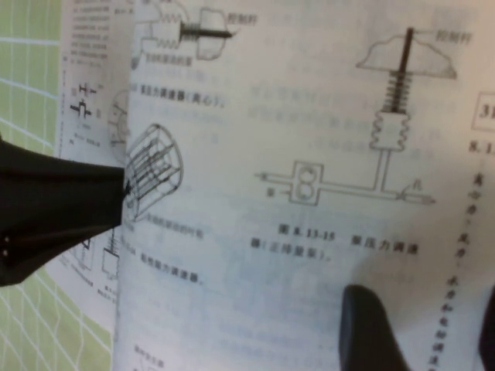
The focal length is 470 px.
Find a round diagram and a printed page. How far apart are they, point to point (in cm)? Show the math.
Round diagram: at (117, 115), depth ≈ 25.0 cm
Printed page: at (97, 27), depth ≈ 26.6 cm
Offset across the image ≈ 5.5 cm
Depth offset = 26.6 − 25.0 = 1.6 cm
Straight-line distance = √(offset across the image² + depth offset²) = √(5.5² + 1.6²) = 5.7 cm
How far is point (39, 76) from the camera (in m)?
0.364
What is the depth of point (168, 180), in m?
0.145
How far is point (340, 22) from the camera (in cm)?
11.8
